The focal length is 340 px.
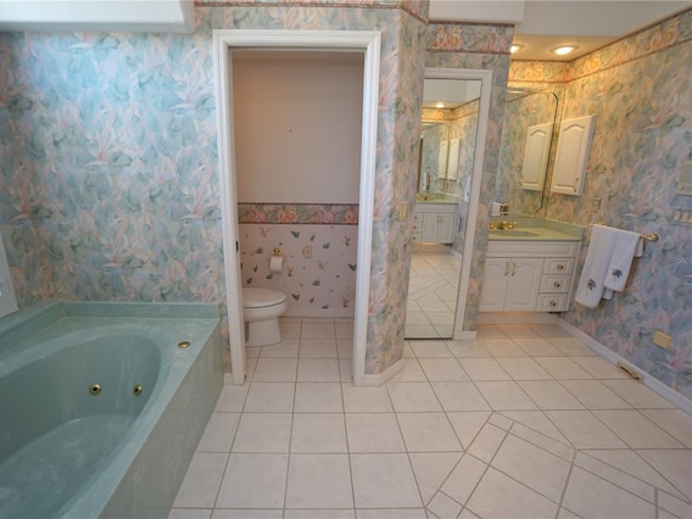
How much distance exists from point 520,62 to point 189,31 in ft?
8.86

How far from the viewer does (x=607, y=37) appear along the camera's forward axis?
2494 millimetres

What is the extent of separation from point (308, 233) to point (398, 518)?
2.25 metres

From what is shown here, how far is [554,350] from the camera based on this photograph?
9.30ft

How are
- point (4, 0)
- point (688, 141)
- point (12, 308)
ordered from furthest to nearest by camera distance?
point (688, 141) → point (12, 308) → point (4, 0)

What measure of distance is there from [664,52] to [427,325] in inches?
95.7

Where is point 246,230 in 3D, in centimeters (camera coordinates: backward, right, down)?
(-311, -93, -27)

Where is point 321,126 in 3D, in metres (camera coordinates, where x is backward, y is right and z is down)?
(-2.96, -0.23, -1.17)

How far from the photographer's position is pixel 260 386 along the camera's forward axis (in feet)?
7.29

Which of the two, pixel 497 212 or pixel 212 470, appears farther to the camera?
pixel 497 212

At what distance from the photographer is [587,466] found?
1.73m

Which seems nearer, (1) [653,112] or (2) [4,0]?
(2) [4,0]

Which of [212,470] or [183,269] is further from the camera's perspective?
[183,269]

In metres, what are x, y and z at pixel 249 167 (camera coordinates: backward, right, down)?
(-3.00, -0.88, -0.83)

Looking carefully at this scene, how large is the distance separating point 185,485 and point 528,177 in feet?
11.4

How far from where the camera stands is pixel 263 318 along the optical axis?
263cm

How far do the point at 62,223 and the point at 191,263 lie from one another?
2.49ft

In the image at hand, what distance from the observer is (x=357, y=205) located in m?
3.12

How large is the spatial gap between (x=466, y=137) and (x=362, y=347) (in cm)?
174

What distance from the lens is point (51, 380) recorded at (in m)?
1.66

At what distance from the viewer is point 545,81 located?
3076 mm

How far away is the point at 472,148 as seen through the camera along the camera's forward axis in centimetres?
255

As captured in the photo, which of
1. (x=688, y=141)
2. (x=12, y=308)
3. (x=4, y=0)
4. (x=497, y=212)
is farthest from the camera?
(x=497, y=212)
